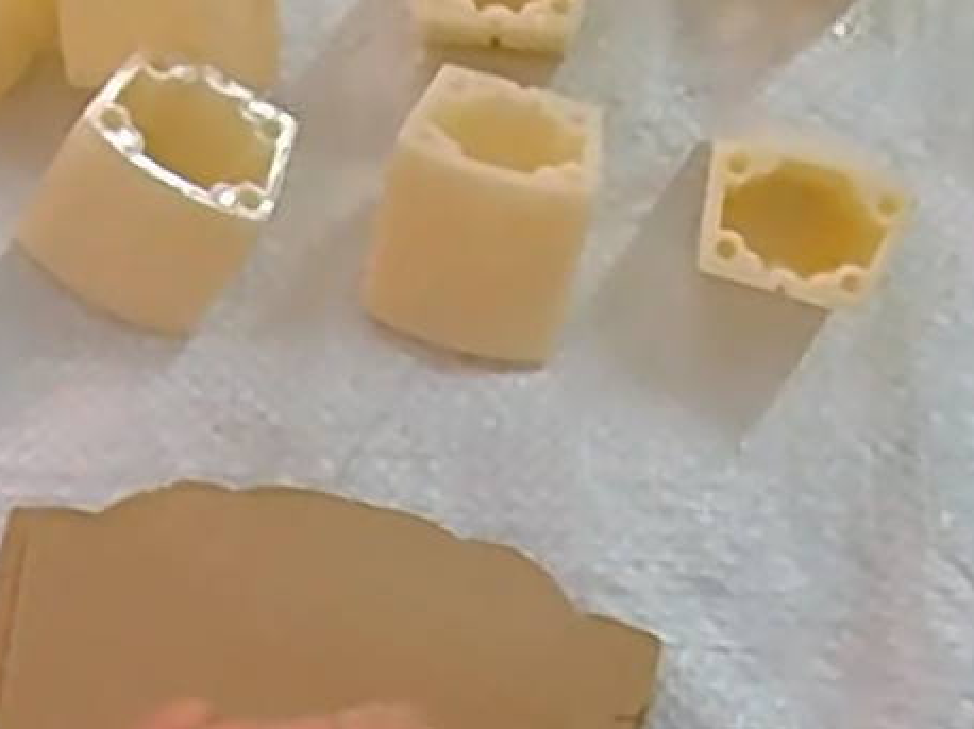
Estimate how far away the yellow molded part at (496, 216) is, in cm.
29.0
